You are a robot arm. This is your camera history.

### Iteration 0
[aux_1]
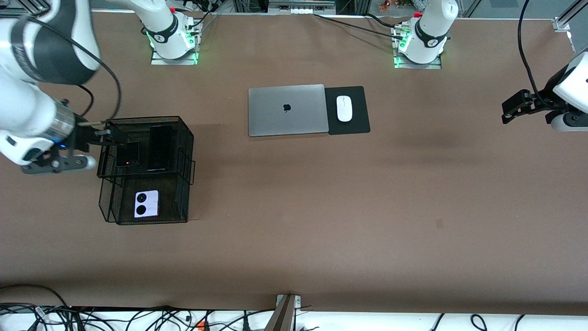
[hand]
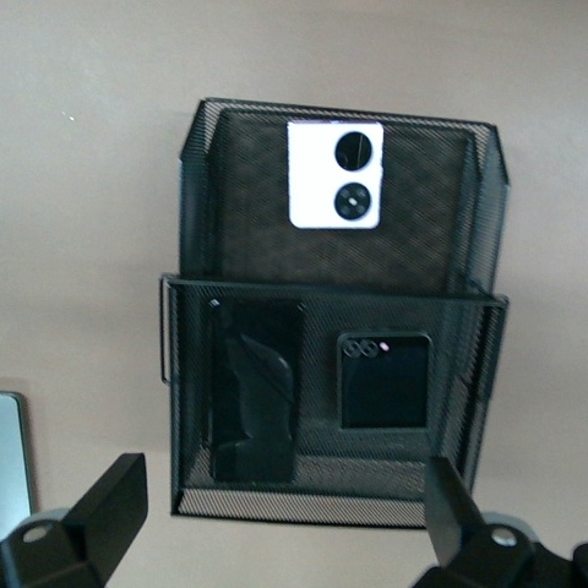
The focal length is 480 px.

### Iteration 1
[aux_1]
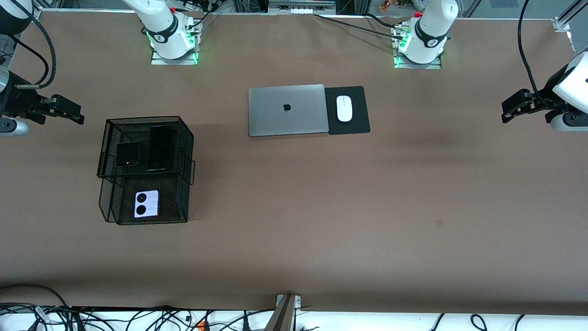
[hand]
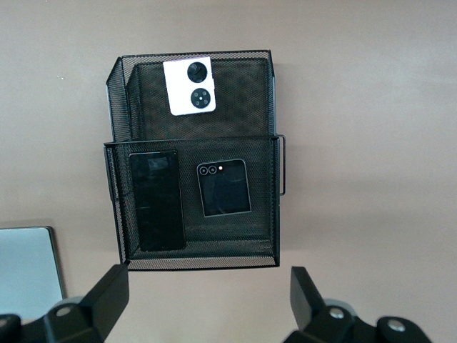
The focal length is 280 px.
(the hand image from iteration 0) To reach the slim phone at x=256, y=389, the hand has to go left.
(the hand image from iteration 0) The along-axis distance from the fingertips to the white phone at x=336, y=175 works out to twenty-four centimetres.
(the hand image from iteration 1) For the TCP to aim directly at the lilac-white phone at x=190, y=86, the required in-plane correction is five centimetres to the left and sixteen centimetres up.
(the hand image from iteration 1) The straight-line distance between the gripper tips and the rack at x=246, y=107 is forty centimetres.
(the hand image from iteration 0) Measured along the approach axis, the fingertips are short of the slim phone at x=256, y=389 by twenty-one centimetres.
